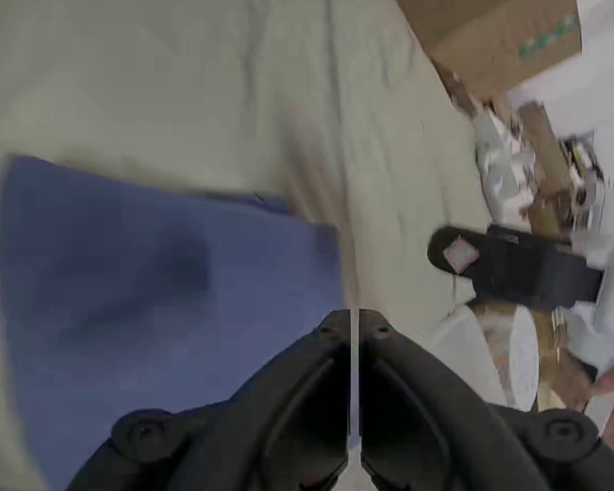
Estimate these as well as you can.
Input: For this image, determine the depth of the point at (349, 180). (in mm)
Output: Approx. 317 mm
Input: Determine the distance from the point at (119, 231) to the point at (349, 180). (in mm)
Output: Approx. 233 mm
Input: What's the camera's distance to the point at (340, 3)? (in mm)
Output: Approx. 418 mm
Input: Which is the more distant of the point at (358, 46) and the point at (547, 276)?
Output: The point at (358, 46)
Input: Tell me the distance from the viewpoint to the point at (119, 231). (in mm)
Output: Approx. 164 mm
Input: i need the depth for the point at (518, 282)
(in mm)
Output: Approx. 149 mm
